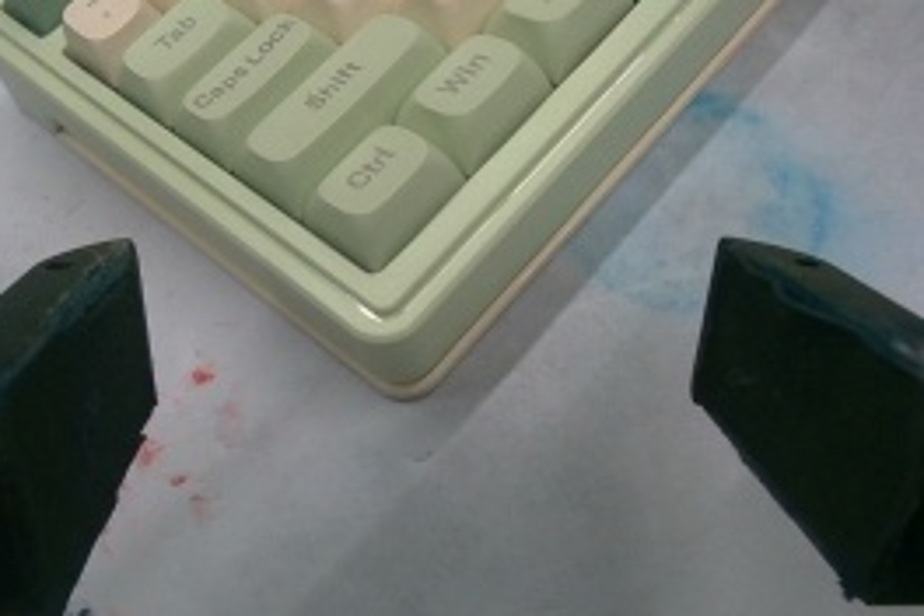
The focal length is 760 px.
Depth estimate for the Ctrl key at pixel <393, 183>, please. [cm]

Its depth is about 12.0 centimetres.

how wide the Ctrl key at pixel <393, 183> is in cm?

The Ctrl key at pixel <393, 183>: about 2.2 centimetres.

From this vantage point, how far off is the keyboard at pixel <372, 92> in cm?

The keyboard at pixel <372, 92> sits about 13.1 centimetres away.

